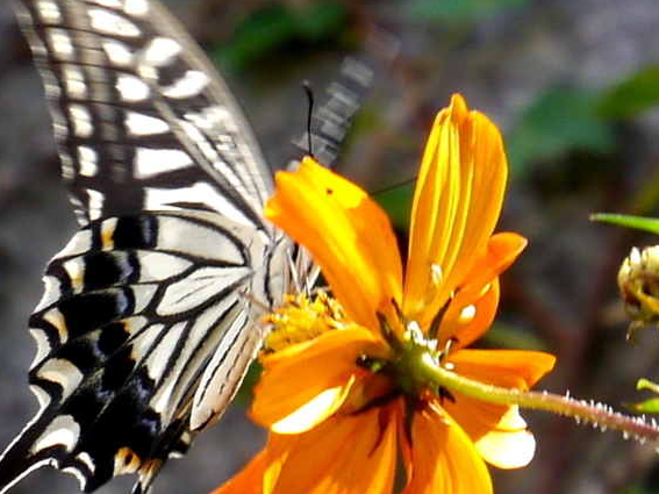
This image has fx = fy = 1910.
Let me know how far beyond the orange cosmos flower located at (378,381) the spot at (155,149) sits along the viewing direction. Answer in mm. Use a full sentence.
Relative to the orange cosmos flower located at (378,381), the spot at (155,149) is further back by 75 mm.
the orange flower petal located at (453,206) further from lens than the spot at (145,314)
no
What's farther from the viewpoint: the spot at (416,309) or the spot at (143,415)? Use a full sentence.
Of the spot at (416,309) and the spot at (143,415), the one with the larger depth is the spot at (143,415).
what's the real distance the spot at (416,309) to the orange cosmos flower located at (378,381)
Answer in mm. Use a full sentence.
The 3D distance between the spot at (416,309) and the orange cosmos flower located at (378,381) comes to 9 mm.
